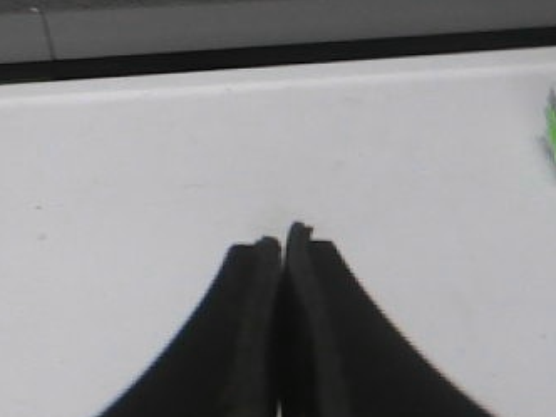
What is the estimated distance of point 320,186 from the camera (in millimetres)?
452

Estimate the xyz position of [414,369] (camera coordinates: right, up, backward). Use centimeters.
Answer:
(1.4, -1.6, -8.5)

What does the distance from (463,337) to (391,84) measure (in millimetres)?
172

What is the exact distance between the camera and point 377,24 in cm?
50.6

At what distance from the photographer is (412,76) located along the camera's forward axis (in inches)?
19.97

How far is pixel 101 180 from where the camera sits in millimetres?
453

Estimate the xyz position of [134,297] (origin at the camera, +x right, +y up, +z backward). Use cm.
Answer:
(-6.9, -4.2, -40.7)

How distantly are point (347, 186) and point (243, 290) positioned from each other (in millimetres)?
348

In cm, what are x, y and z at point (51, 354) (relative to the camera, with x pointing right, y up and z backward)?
(-10.4, -6.6, -38.9)

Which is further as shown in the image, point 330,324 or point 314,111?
point 314,111

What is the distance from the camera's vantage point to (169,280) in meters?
0.414

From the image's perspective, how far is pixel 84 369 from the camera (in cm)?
38.4

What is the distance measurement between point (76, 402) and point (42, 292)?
0.061m

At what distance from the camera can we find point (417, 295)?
0.410 metres

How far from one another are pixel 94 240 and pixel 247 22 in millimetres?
163

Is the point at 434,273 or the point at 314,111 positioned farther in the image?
the point at 314,111

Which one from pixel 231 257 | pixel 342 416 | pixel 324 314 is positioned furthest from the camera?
pixel 231 257

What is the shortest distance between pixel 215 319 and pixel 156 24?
41.0 cm

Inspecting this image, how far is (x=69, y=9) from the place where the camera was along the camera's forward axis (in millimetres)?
454

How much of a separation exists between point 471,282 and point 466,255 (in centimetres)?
1.6

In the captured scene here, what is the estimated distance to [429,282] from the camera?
41.5cm

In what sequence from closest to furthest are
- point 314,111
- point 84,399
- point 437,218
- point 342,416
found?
point 342,416 < point 84,399 < point 437,218 < point 314,111

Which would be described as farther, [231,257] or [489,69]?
[489,69]
